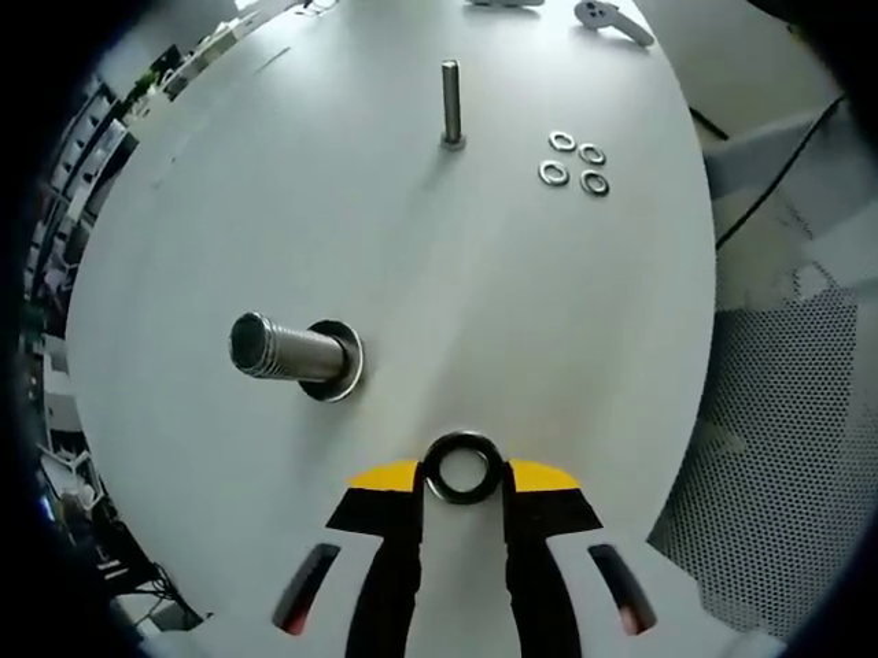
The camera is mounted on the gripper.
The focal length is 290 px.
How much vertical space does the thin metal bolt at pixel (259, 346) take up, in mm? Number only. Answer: 67
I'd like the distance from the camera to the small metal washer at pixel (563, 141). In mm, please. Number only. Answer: 153
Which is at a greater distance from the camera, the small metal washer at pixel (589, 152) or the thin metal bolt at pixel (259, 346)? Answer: small metal washer
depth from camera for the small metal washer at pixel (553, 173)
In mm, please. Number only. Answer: 148
